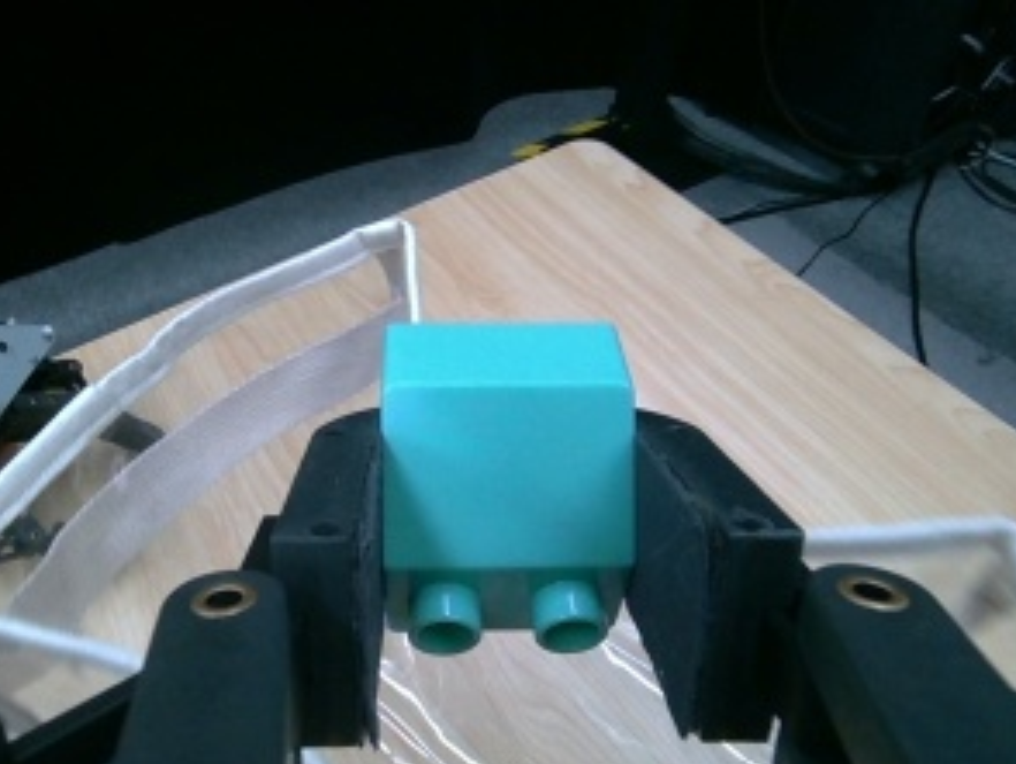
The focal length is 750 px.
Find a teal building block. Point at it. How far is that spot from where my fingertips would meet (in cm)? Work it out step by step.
Where the fingertips would meet: pixel (496, 472), depth ~ 11.2 cm
Teal building block: pixel (506, 406), depth ~ 9.4 cm
Forward = object depth - fingertip depth = 9.4 - 11.2 = -1.8 cm
Right of the fingertips ~ 0.0 cm
Down from the fingertips ~ -1.0 cm
Distance = sqrt(forward**2 + right**2 + down**2) = sqrt((-1.8)**2 + 0.0**2 + (-1.0)**2) = 2.1 cm
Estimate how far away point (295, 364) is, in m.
0.27
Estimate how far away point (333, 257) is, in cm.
24.5
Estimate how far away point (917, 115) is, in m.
1.42
